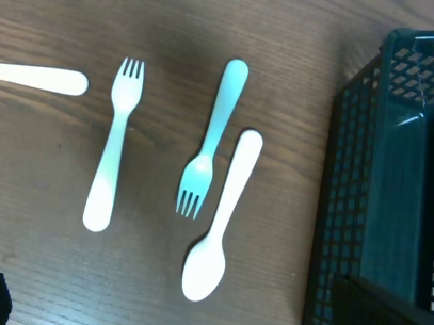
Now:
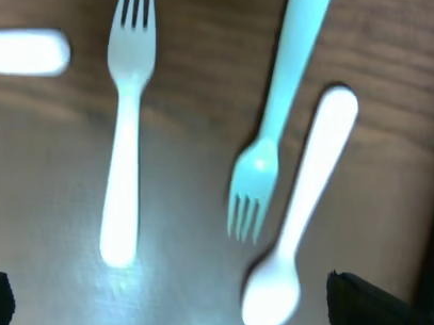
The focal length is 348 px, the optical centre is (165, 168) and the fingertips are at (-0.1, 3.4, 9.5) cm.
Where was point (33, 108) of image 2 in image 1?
[56, 115]
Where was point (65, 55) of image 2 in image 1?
[85, 86]
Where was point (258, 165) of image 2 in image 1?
[199, 168]
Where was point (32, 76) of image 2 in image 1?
[61, 94]
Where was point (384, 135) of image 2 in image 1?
[280, 165]
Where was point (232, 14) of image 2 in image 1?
[189, 81]
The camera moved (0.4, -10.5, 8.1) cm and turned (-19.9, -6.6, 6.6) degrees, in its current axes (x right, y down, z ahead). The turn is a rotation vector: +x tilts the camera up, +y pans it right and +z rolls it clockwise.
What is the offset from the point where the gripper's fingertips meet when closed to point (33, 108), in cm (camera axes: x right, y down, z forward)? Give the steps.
Same point in image 1: (56, 115)
Lens distortion: small
Corrected for the turn = (56, 115) rotated by (19.9, 6.6, -6.6) degrees = (76, -5)
Shift in y = -5 − 108 = -113 px
Pixels from centre = -5 − 168 = -173 px
Depth = (focal length × move down − pixels from centre × move ahead) ÷ shift = (348 × (-10.5) − (-173) × 8.1) ÷ (-113) = (-3654 − (-1401.3)) ÷ (-113) = -2252.7 ÷ (-113) = 19.9 cm
Right of the camera = (x − centre x) × depth ÷ focal length = (33 − 165) × 19.9 ÷ 348 = -7.5 cm
Down from the camera = (y − centre y) × depth ÷ focal length = (108 − 168) × 19.9 ÷ 348 = -3.4 cm
Offset = (right, down, depth) − fingertips = (-7.5, -3.4, 19.9) − (-0.1, 3.4, 9.5) = (-7.4, -6.8, 10.4) cm
Between the fingers? no
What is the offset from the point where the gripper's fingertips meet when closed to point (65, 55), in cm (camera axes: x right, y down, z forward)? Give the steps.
Same point in image 1: (85, 86)
Lens distortion: small
Corrected for the turn = (85, 86) rotated by (19.9, 6.6, -6.6) degrees = (100, -46)
Shift in y = -46 − 55 = -101 px
Pixels from centre = -46 − 168 = -214 px
Depth = (focal length × move down − pixels from centre × move ahead) ÷ shift = (348 × (-10.5) − (-214) × 8.1) ÷ (-101) = (-3654 − (-1733.4)) ÷ (-101) = -1920.6 ÷ (-101) = 19.0 cm
Right of the camera = (x − centre x) × depth ÷ focal length = (65 − 165) × 19.0 ÷ 348 = -5.5 cm
Down from the camera = (y − centre y) × depth ÷ focal length = (55 − 168) × 19.0 ÷ 348 = -6.2 cm
Offset = (right, down, depth) − fingertips = (-5.5, -6.2, 19.0) − (-0.1, 3.4, 9.5) = (-5.4, -9.6, 9.5) cm
Between the fingers? no
